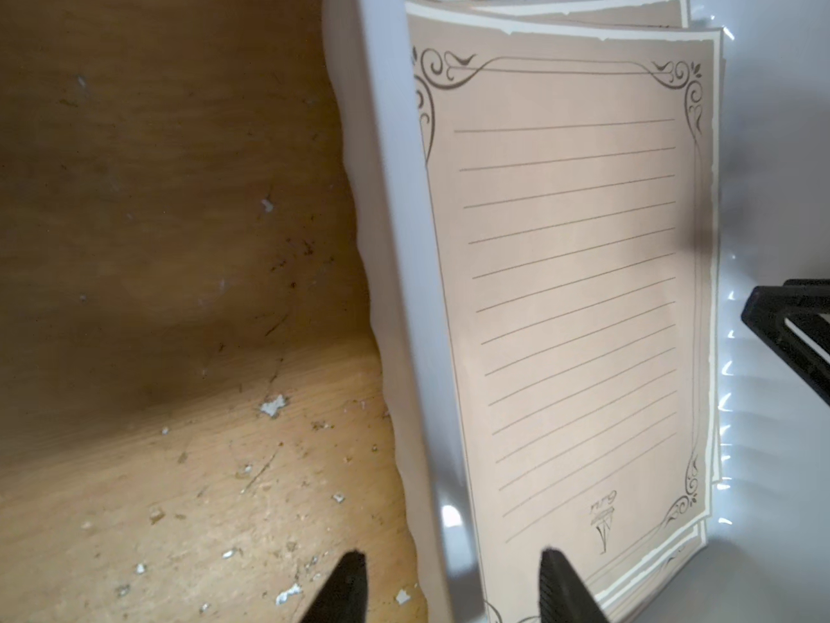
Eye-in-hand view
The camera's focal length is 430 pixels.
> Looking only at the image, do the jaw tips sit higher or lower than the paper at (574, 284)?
Lower.
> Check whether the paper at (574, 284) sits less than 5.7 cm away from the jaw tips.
Nope.
